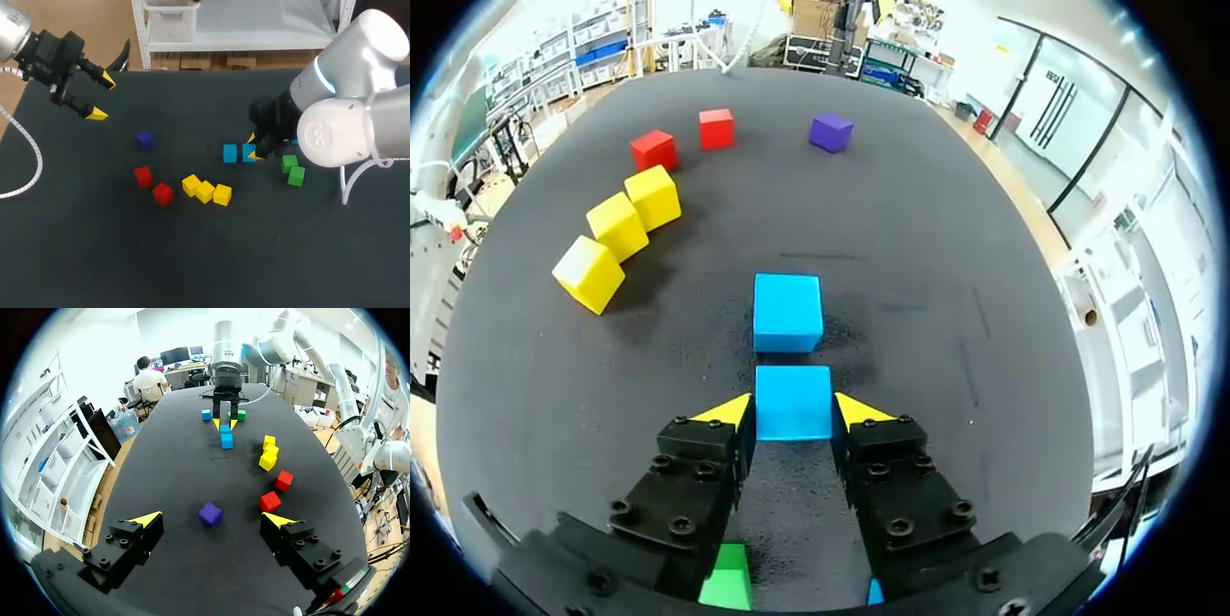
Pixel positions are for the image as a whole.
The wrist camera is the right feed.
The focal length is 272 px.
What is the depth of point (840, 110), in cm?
30.9
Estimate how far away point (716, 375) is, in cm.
12.8
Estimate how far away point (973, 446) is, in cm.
12.4
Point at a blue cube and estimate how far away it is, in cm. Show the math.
Location: (793, 402)
Opposite edges: (754, 404), (832, 404)
Span in pixels = 832 − 754 = 78 px
Actual span ≈ 2.9 cm
Depth = focal length × actual span / span in pixels = 272 × 2.9 / 78 = 10.1 cm
